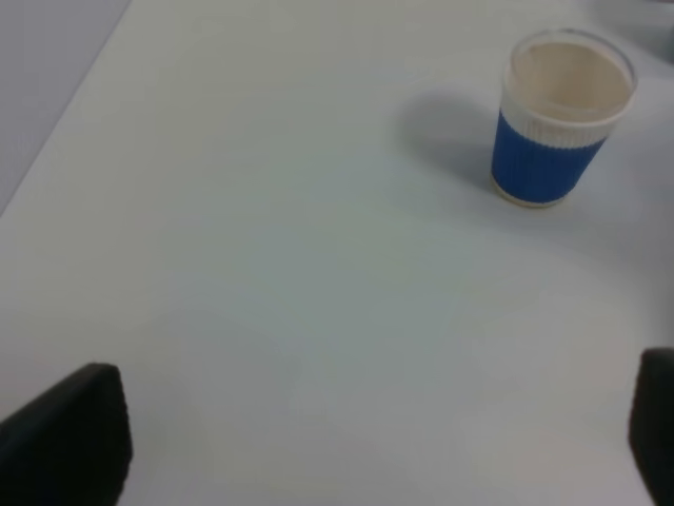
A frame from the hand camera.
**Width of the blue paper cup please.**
6.7 centimeters

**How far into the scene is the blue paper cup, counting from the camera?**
34.7 centimeters

